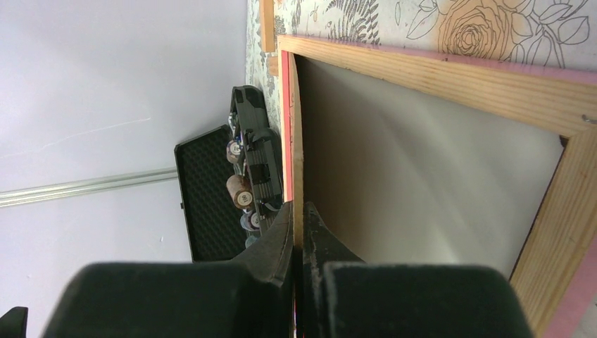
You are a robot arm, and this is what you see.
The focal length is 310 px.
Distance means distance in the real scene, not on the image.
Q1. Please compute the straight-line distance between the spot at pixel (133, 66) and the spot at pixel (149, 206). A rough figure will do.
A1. 0.41 m

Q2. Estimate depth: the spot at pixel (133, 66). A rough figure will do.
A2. Roughly 0.60 m.

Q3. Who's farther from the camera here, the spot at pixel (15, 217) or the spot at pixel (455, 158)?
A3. The spot at pixel (15, 217) is the more distant one.

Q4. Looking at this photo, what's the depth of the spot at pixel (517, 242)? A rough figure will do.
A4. Around 0.13 m.

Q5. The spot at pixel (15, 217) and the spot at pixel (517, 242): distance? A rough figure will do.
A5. About 1.05 m, straight-line.

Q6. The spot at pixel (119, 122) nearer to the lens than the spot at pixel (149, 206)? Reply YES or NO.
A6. YES.

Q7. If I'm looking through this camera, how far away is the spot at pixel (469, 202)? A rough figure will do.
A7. I'd estimate 0.15 m.

